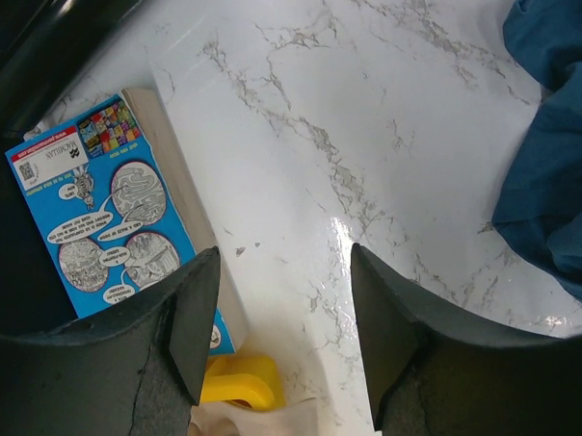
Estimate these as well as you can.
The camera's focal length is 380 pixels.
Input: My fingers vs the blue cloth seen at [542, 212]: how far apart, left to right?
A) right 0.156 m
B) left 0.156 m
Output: A
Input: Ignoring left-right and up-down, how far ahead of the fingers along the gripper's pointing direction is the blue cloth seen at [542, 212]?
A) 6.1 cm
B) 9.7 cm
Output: A
